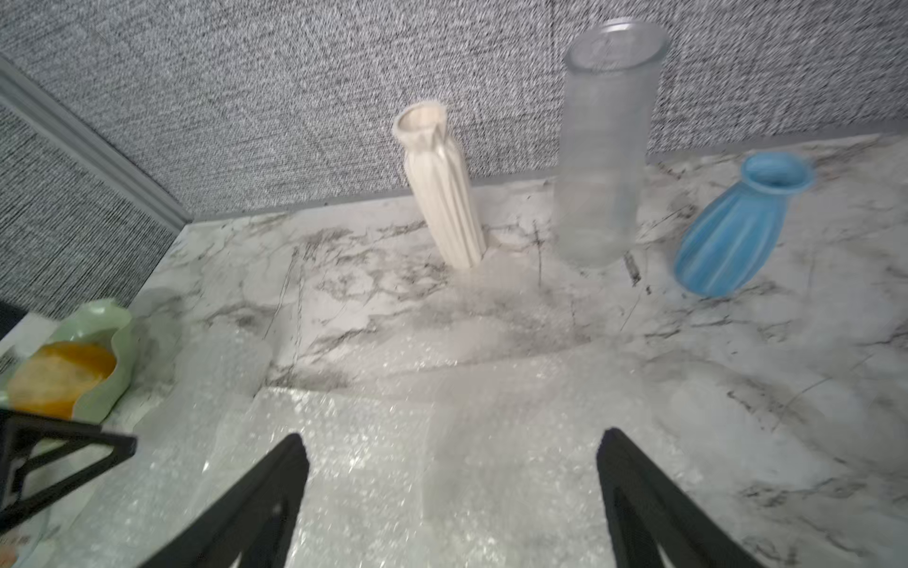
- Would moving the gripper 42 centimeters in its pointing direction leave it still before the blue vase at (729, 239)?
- nope
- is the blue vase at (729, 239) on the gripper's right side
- yep
